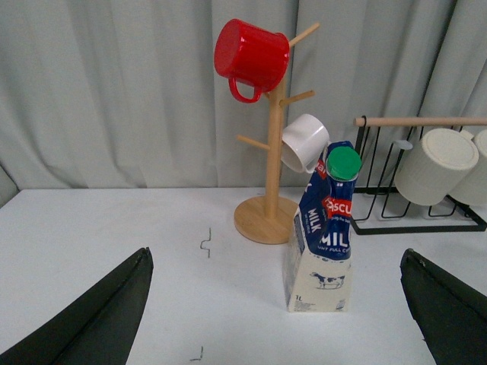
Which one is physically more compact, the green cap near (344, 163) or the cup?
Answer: The green cap.
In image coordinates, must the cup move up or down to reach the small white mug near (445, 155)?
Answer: Down.
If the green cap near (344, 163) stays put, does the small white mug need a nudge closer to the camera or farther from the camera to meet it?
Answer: Closer.
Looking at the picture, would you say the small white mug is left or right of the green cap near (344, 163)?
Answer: Right.
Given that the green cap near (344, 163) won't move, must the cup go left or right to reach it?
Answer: Right.
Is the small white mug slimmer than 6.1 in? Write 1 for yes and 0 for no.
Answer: 1
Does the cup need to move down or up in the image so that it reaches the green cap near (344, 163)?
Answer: Down.
